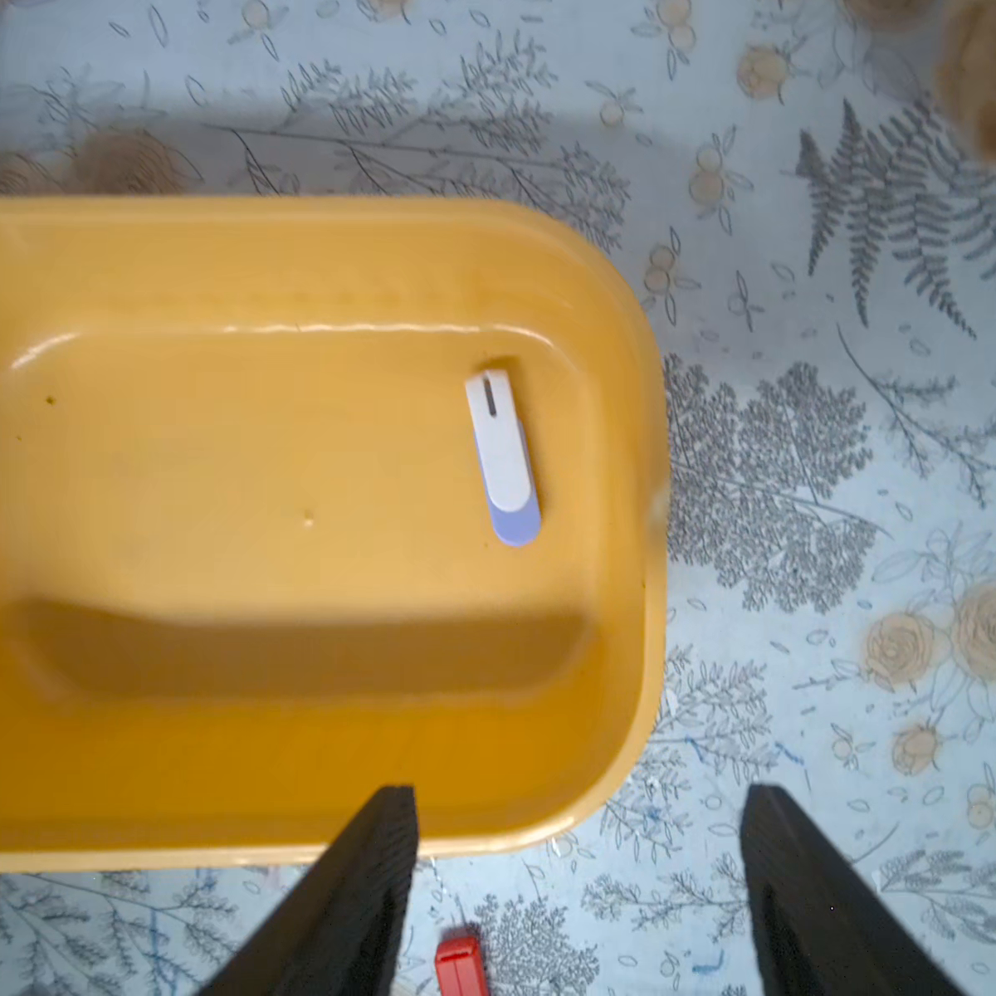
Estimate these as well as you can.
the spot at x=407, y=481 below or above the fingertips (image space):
above
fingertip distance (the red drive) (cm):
17.9
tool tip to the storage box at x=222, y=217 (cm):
15.5
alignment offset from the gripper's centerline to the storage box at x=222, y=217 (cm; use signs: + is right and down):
[-9.2, -8.4]
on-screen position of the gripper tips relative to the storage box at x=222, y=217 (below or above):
below
